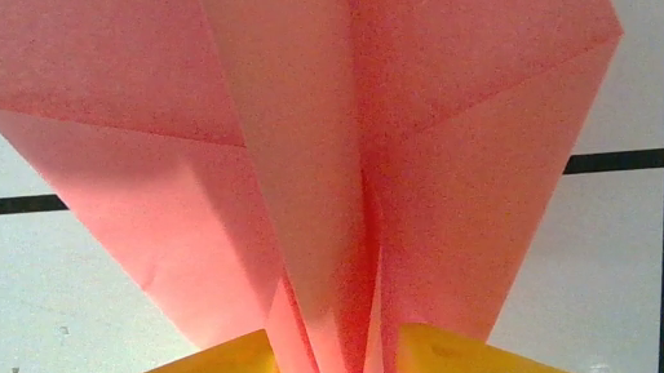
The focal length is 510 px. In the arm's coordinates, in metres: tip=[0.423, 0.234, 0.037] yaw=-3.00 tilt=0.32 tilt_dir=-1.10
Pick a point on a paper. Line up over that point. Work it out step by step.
Paper: pixel (301, 75)
Where the gripper would land: (340, 353)
Offset right in the picture: about -0.005 m
Offset up in the picture: about 0.050 m
Picture right, in the arm's axes = (cos(yaw), sin(yaw)) = (cos(-3.00), sin(-3.00)) = (-0.990, -0.141)
Picture up, in the arm's axes = (-sin(yaw), cos(yaw)) = (0.141, -0.990)
Move = offset right * picture right + offset up * picture up = -0.005 * (-0.990, -0.141) + 0.050 * (0.141, -0.990) = (0.012, -0.049) m
Goal = tip + move = (0.423, 0.234) + (0.012, -0.049) = (0.435, 0.185) m
Distance to move = sqrt(0.012^2 + (-0.049)^2) = 0.050 m
Lined up already (within 0.02 m)? 0.050 >= 0.02, so no
